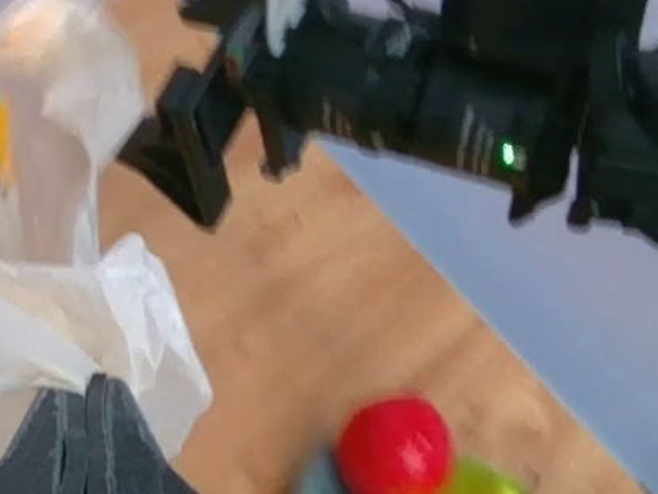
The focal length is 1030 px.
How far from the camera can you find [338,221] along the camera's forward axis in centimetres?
95.5

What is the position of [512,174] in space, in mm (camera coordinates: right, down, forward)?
(70, -29, 435)

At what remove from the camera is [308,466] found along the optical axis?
762 millimetres

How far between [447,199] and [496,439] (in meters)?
0.241

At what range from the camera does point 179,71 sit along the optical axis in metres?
0.419

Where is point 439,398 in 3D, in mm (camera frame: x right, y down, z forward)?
(87, 127, 893)

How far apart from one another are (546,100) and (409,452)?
1.131ft

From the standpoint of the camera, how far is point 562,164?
0.445m

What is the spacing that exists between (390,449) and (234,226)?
0.826 feet

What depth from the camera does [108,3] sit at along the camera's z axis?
3.098 feet

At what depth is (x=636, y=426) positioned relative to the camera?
3.383 ft

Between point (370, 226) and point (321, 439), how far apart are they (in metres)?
0.258

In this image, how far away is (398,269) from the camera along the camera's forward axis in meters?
0.969

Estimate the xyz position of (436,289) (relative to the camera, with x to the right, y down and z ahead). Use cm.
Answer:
(9.2, 3.9, 98.2)

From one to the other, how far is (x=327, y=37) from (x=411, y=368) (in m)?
0.496

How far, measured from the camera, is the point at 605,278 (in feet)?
3.233

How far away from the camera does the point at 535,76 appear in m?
0.420

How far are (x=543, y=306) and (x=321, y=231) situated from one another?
23.2 centimetres
